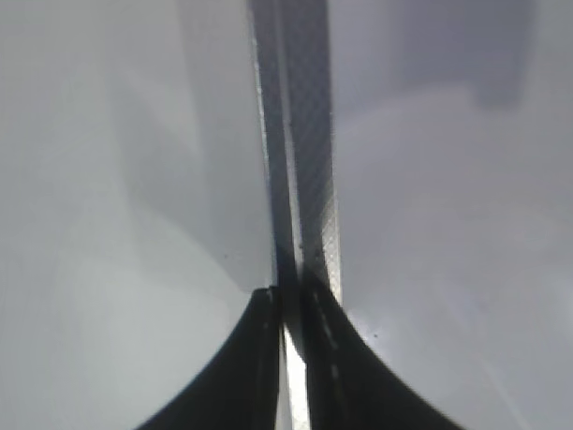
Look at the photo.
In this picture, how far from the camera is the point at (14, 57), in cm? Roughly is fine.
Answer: Approximately 10 cm
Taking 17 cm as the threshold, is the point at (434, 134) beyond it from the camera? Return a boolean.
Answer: False
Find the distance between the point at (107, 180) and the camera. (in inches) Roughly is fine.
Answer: Approximately 5 in
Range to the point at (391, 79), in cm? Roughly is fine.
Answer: Approximately 11 cm
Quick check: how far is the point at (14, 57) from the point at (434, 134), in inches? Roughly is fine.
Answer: Approximately 4 in
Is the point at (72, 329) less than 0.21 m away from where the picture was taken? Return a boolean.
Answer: True
